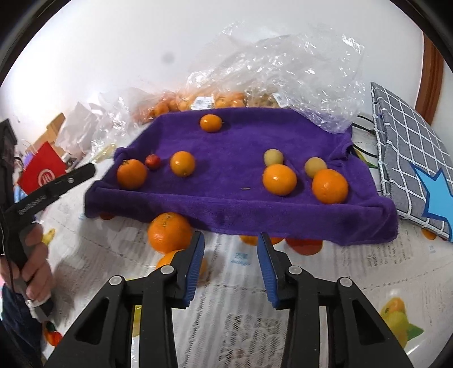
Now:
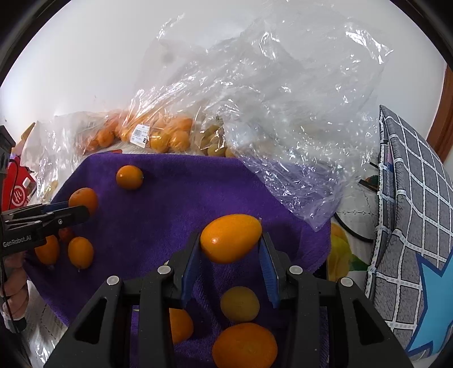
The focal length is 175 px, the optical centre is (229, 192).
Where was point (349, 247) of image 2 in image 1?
[364, 158]
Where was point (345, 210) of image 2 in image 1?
[357, 141]
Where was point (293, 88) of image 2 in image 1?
[315, 70]
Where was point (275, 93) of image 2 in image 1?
[304, 74]
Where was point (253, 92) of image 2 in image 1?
[290, 74]
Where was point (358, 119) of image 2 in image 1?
[354, 84]
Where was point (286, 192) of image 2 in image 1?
[322, 122]
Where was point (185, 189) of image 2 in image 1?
[256, 128]
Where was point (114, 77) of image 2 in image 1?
[165, 63]
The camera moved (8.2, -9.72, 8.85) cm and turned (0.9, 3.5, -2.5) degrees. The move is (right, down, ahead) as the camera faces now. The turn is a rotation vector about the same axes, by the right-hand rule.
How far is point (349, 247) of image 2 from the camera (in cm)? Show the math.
Match in image 1: (364, 158)
Lens distortion: too large to triangulate
Estimated depth ≈ 13.9 cm
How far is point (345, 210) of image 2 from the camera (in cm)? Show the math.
Match in image 1: (357, 141)
Lens distortion: too large to triangulate
Estimated depth ≈ 16.7 cm
